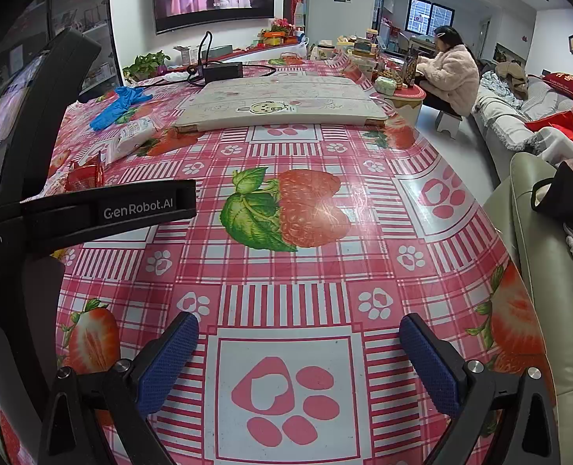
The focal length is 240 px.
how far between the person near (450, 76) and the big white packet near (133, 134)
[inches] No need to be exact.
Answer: That's roughly 71 in.
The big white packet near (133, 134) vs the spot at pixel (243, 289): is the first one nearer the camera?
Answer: No
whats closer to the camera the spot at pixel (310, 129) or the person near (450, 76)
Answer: The spot at pixel (310, 129) is nearer.
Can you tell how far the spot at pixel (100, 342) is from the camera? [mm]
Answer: Around 101 mm.
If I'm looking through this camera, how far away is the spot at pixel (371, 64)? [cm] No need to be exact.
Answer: Maybe 90 cm.
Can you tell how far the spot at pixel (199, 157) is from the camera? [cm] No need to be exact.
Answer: That's 21 cm.
